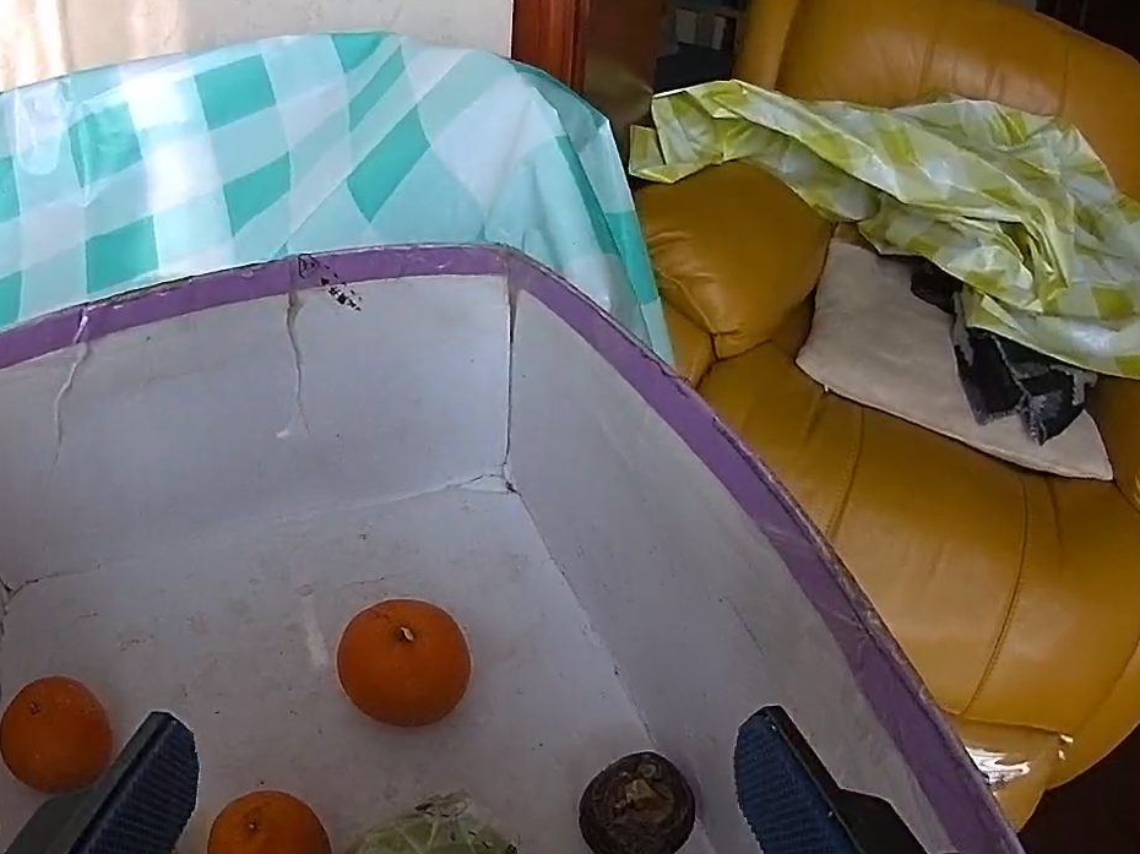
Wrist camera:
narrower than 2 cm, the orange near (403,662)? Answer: no
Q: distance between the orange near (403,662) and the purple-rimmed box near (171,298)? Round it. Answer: 16 cm
